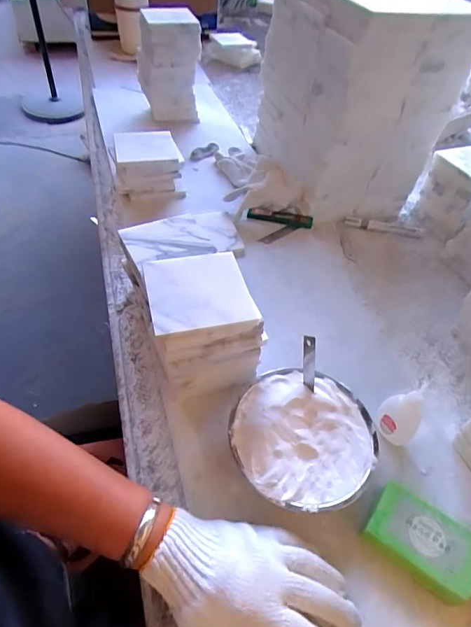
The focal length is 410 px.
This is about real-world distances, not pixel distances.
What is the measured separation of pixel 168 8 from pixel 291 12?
0.309 metres

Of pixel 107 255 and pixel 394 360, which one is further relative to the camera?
pixel 107 255

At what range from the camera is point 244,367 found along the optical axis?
46.0 centimetres

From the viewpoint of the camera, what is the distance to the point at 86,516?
1.027ft

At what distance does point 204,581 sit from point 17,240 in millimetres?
1974

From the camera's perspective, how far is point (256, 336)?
42.1 centimetres

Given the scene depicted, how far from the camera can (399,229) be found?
0.748m

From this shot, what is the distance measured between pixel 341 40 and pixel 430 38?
116mm

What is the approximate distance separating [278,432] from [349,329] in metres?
0.221

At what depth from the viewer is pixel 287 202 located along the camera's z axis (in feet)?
2.363

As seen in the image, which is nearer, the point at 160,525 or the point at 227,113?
the point at 160,525

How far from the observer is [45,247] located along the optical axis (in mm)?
1946

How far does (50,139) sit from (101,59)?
1.368 metres

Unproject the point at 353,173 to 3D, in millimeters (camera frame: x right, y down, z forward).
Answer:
(192, -227, 663)

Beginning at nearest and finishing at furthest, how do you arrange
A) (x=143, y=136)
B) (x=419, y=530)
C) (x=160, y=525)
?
(x=160, y=525) → (x=419, y=530) → (x=143, y=136)

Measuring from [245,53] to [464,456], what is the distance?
3.997 feet

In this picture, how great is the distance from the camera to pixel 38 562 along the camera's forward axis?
43.6cm

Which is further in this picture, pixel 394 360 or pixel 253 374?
pixel 394 360

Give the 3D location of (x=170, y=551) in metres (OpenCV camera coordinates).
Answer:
(-0.052, 0.189, 0.329)

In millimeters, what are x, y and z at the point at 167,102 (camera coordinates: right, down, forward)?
(-153, -476, 917)

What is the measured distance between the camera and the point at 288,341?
553 mm

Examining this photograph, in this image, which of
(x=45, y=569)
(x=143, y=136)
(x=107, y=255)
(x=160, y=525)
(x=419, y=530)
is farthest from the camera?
(x=143, y=136)

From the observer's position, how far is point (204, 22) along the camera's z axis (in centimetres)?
138.8
